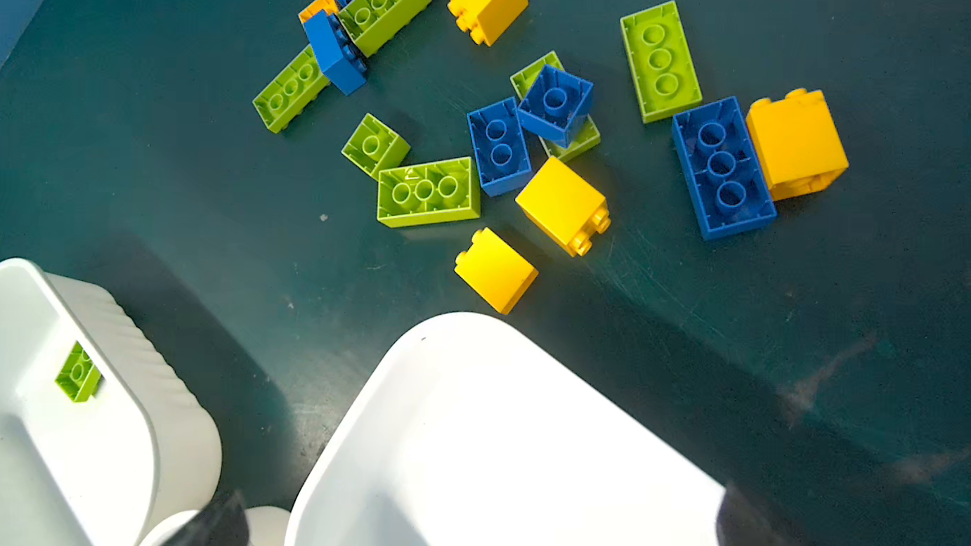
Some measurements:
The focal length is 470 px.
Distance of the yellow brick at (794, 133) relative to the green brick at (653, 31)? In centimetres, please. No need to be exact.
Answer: about 10 cm
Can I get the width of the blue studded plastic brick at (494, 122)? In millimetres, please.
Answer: about 32 mm
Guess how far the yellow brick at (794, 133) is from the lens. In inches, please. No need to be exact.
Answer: about 9 in
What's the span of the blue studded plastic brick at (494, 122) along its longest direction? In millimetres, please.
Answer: about 54 mm
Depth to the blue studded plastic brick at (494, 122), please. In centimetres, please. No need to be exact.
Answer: about 29 cm
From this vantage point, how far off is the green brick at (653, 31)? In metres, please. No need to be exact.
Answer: about 0.28 m
